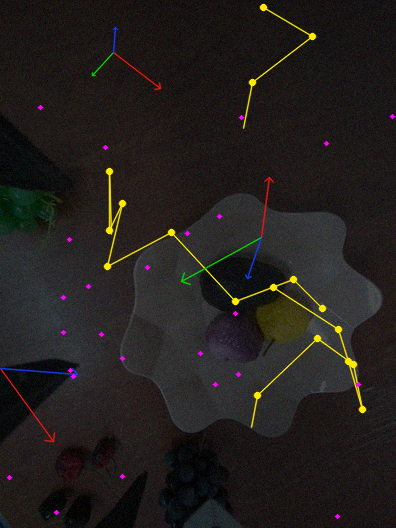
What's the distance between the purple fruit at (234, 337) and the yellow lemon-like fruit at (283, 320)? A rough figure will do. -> 54 millimetres
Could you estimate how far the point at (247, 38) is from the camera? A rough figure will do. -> 260 millimetres
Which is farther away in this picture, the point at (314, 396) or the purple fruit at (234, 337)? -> the point at (314, 396)
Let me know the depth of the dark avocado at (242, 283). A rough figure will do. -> 220 millimetres
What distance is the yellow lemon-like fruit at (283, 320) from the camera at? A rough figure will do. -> 240 millimetres
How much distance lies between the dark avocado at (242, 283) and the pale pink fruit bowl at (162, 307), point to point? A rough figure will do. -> 85 millimetres
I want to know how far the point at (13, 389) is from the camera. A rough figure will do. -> 65 millimetres
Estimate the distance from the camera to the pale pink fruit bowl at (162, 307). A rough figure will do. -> 239 millimetres
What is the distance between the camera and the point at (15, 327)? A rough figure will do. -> 248 millimetres
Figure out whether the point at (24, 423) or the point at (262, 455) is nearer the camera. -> the point at (24, 423)
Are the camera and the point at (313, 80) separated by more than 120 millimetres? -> yes
